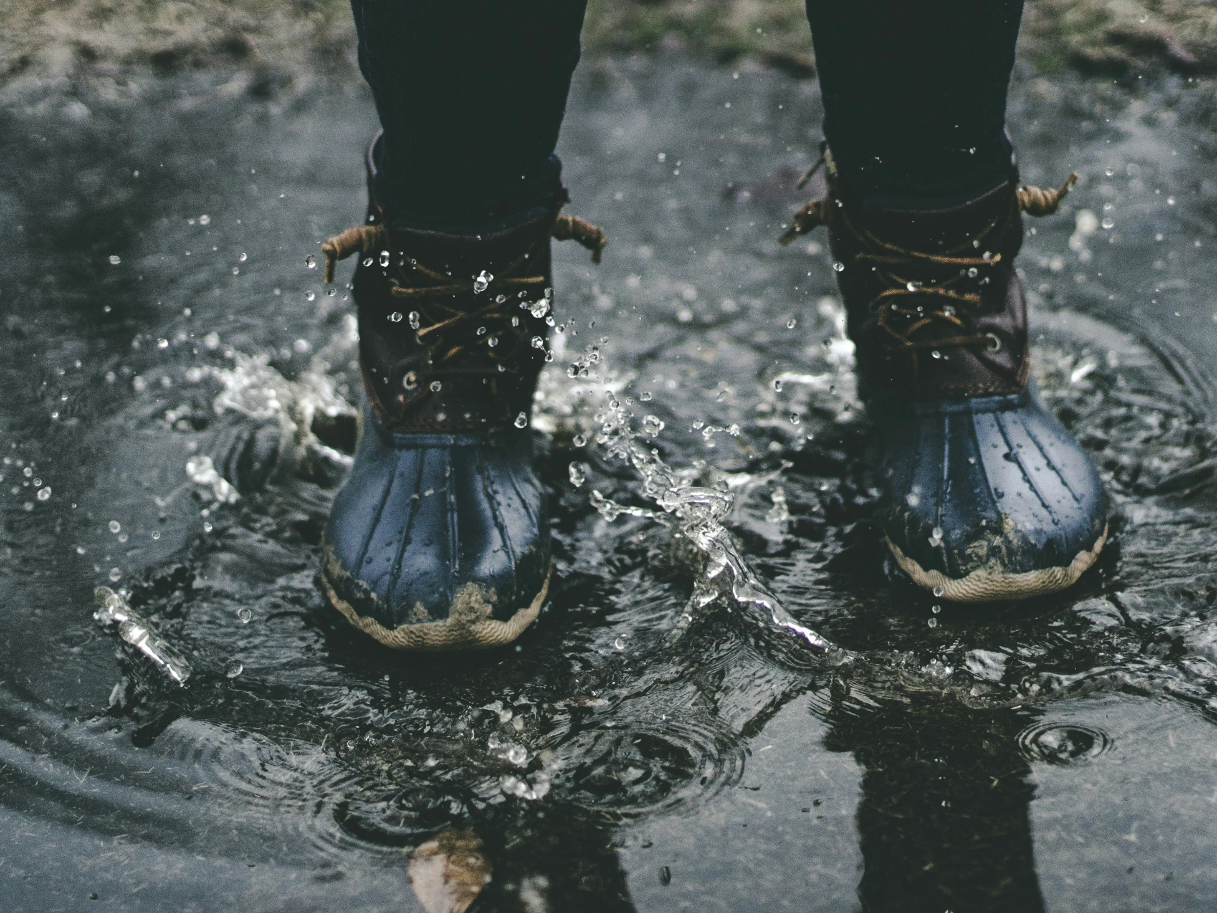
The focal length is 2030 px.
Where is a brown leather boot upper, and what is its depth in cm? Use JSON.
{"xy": [454, 318], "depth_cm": 99.1}
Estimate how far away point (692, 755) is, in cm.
90.4
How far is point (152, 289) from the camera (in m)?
1.310
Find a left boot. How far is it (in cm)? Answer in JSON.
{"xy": [961, 393], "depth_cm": 101.3}
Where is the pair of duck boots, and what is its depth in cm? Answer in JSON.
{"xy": [493, 343], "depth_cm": 100.2}
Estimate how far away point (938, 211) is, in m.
0.987
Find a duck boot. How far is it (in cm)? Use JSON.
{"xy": [444, 429], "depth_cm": 100.2}
